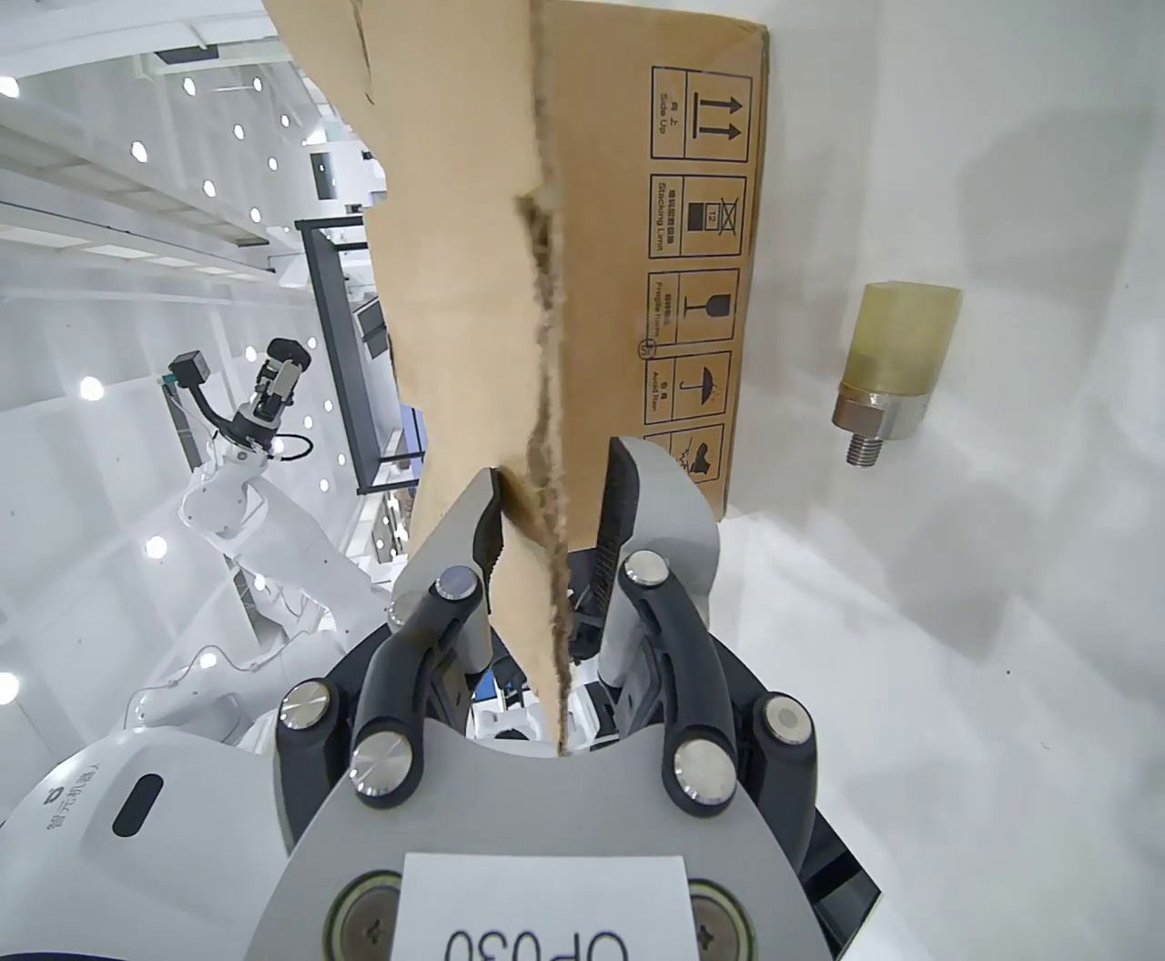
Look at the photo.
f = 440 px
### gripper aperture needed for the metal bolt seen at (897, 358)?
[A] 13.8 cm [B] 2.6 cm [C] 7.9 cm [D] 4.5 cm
B

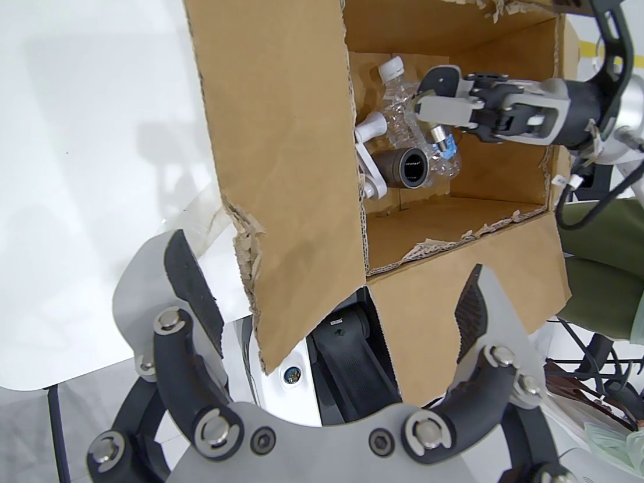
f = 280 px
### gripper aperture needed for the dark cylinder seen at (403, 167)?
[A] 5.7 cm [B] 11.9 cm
A

